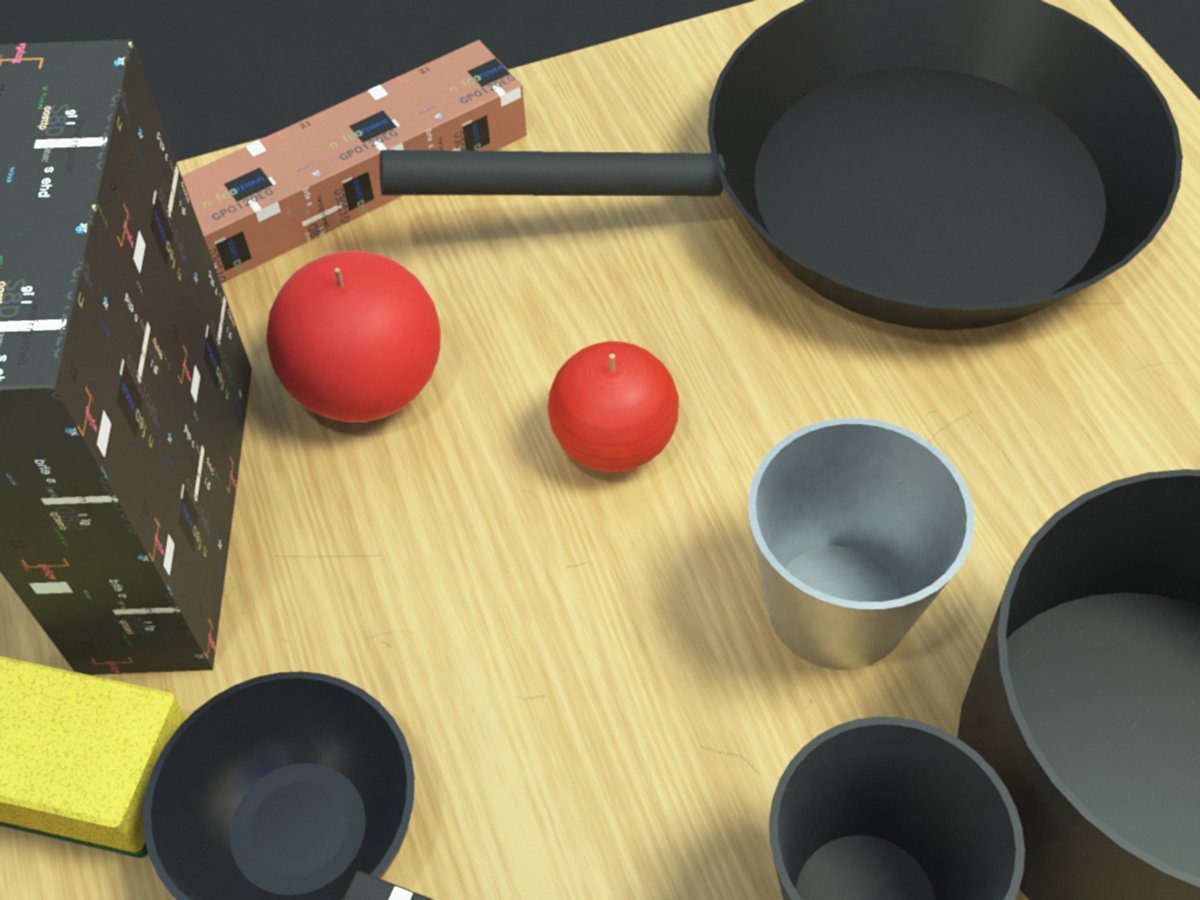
1. open gripper how much for the cup seen at (855,537)? Measure in centimeters.
8.7 cm
2. How long would a straight line from the bowl seen at (279,792) to the box seen at (110,370) be? Measure in centimeters.
It comes to 19.3 cm.
3. Compute the depth of the cup seen at (855,537) in camera coordinates. Measure in centimeters.
The depth is 64.9 cm.
